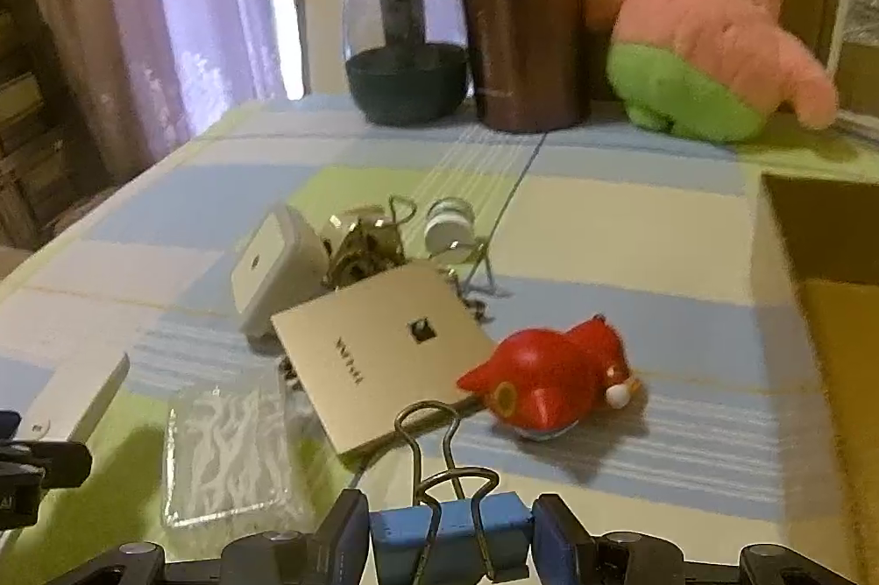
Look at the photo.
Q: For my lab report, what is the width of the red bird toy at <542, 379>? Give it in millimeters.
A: 44 millimeters or so.
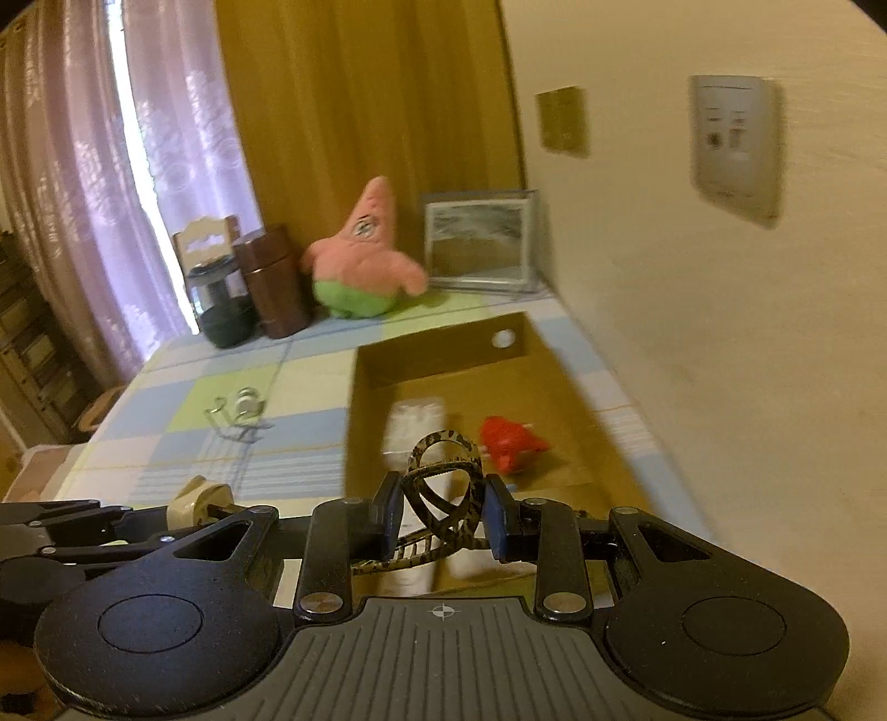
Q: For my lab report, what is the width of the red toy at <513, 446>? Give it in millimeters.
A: 41 millimeters or so.
